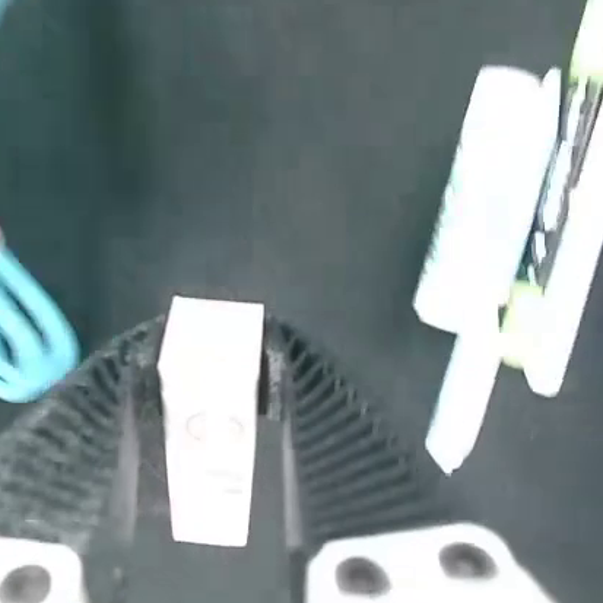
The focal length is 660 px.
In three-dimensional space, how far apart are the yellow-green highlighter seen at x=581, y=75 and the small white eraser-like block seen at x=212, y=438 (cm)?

~18.1 centimetres

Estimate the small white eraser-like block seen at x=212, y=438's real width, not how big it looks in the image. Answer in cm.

~1.8 centimetres

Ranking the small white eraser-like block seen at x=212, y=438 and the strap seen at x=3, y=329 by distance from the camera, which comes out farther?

the strap

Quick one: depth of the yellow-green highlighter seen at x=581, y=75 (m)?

~0.225 metres

